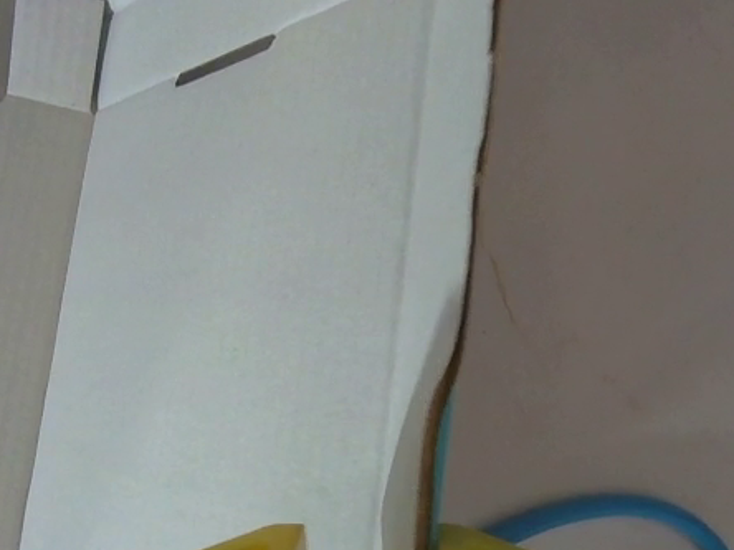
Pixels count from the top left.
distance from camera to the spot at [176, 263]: 0.164 metres.
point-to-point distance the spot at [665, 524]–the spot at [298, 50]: 0.235 metres.
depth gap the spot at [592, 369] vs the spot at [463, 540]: 0.178 metres.
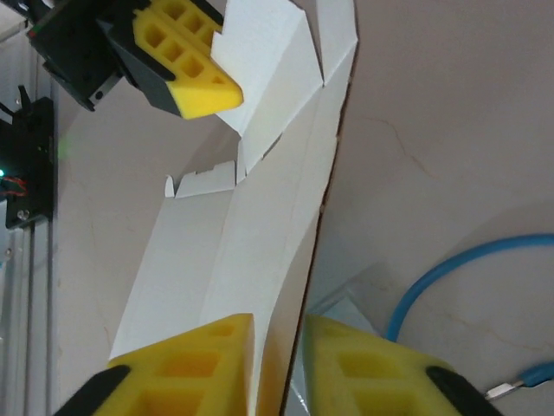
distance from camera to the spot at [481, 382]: 0.243 metres.
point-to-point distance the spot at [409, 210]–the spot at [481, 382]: 0.139 metres.
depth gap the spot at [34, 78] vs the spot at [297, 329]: 0.466 metres.
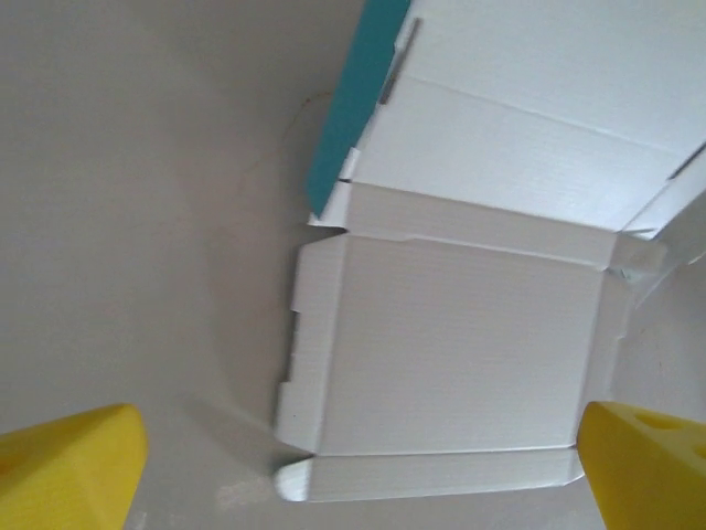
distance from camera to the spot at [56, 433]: 0.078 metres.
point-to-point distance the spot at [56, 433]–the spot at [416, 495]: 0.241 metres.
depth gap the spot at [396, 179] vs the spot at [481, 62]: 0.050 metres.
